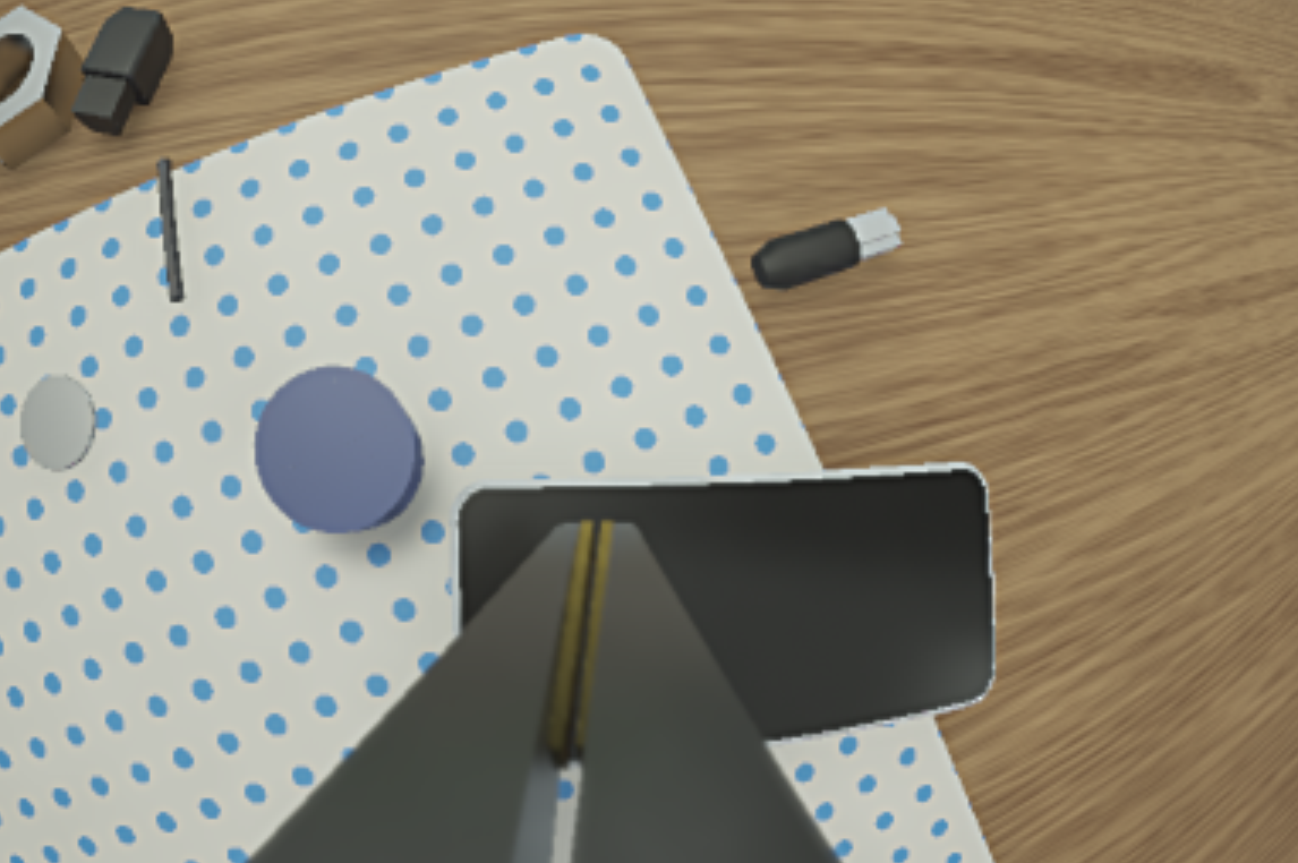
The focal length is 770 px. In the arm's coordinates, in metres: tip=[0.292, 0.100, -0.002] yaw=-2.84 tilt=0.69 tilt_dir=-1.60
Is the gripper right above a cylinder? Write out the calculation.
Cylinder: pixel (338, 450)
Going straight down, the gripper lands at: (540, 525)
Offset right in the image ≈ -0.043 m
Offset up in the image ≈ 0.014 m
Image right, in the arm's axes = (cos(yaw), sin(yaw)) = (cos(-2.84), sin(-2.84)) = (-0.955, -0.297)
Image up, in the arm's axes = (-sin(yaw), cos(yaw)) = (0.297, -0.955)
Move = offset right × image right + offset up × image up = -0.043 × (-0.955, -0.297) + 0.014 × (0.297, -0.955) = (0.045, -0.001) m
Goal = tip + move = (0.292, 0.100) + (0.045, -0.001) = (0.337, 0.099) m
Distance to move = √(0.045² + (-0.001)²) = 0.045 m
Lined up (within 0.02 m)? 0.045 ≥ 0.02, so no
